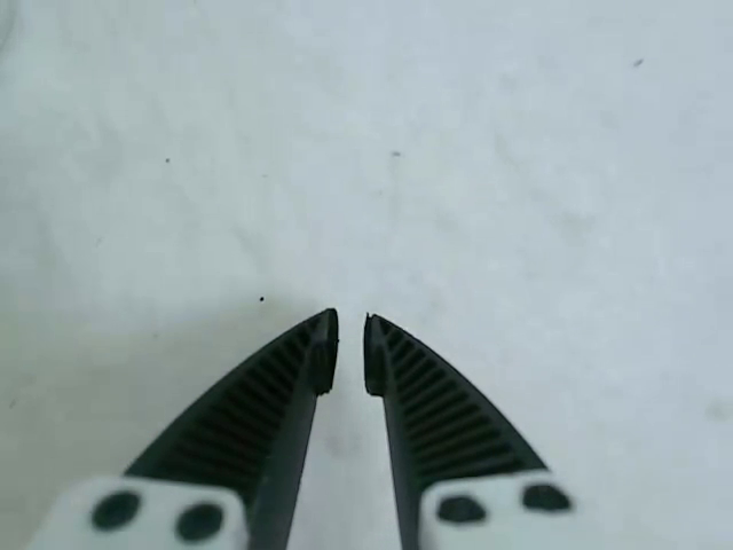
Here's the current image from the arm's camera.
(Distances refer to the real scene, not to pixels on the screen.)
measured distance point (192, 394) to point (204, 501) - 7.1 centimeters
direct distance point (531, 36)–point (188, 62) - 10.3 centimeters
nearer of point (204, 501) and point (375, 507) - point (204, 501)
